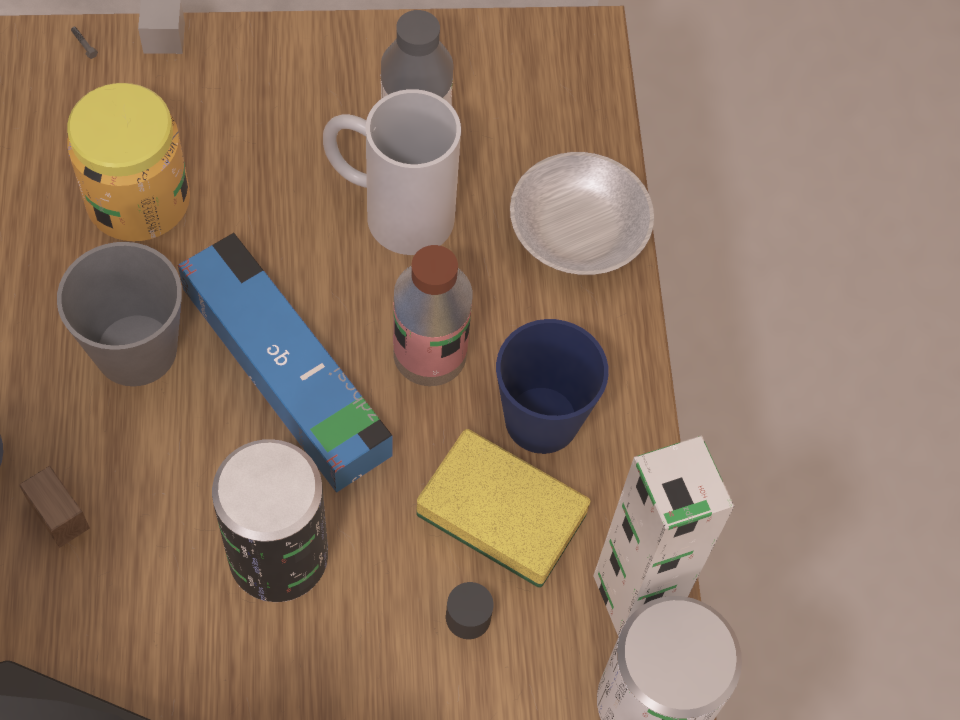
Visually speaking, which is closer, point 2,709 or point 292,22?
point 2,709

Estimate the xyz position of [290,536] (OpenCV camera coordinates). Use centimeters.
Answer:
(-11.3, 10.5, 96.1)

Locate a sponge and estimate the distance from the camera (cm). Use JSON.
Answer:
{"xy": [502, 507], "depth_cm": 107.3}

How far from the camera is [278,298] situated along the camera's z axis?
1.124 meters

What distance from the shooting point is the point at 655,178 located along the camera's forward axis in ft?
6.944

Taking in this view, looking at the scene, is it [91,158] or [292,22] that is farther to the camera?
[292,22]

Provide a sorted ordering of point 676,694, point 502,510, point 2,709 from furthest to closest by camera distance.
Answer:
point 502,510 > point 676,694 > point 2,709

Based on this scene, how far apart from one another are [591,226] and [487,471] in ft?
0.738

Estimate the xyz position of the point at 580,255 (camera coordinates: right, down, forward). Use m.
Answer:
(0.074, -0.077, 1.191)

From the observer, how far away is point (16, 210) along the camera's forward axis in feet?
3.898

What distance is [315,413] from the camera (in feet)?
3.563

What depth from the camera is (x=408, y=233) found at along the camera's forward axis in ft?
3.810

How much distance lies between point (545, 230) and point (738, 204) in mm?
956

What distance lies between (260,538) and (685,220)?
123.4 cm

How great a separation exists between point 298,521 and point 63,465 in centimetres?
22.5

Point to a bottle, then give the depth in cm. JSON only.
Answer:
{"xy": [431, 317], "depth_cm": 105.8}

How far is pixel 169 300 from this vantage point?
1112 mm

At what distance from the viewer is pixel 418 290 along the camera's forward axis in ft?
3.446

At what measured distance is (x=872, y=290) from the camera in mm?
2056
